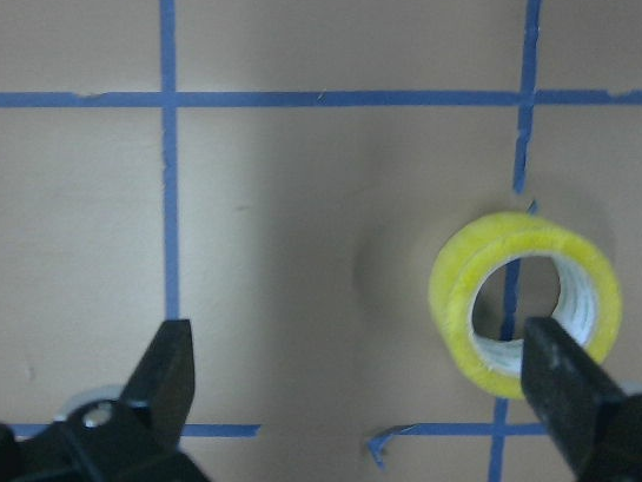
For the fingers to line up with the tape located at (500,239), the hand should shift 4 in right.
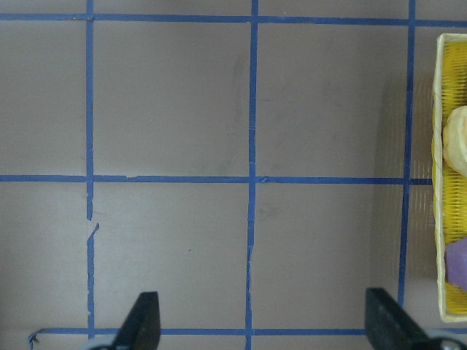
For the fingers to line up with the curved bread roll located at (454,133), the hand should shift 11 in right.
